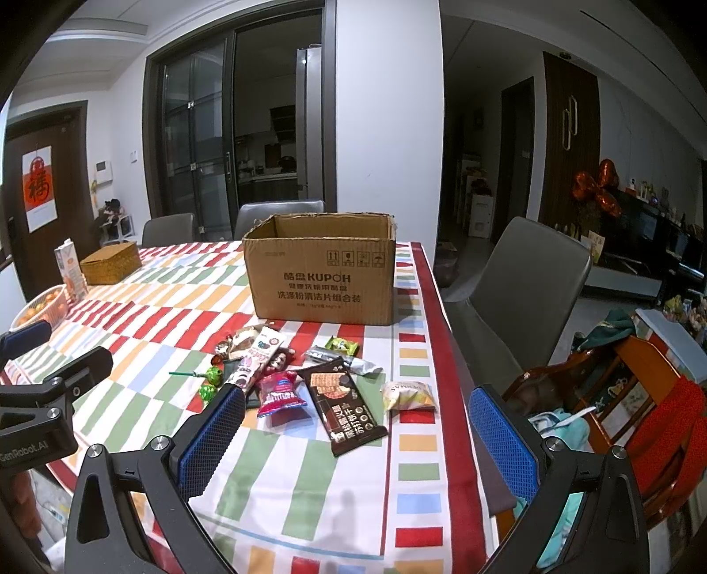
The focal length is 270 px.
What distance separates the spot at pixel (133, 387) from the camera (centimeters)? 29.5 cm.
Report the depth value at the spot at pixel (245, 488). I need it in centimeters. 20.4 cm.
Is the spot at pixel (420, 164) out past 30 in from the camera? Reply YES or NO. YES.
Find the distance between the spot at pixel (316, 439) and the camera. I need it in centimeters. 26.3 cm.
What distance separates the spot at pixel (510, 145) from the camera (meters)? 2.590 m.
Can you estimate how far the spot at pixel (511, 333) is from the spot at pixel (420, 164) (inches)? 41.9 in.
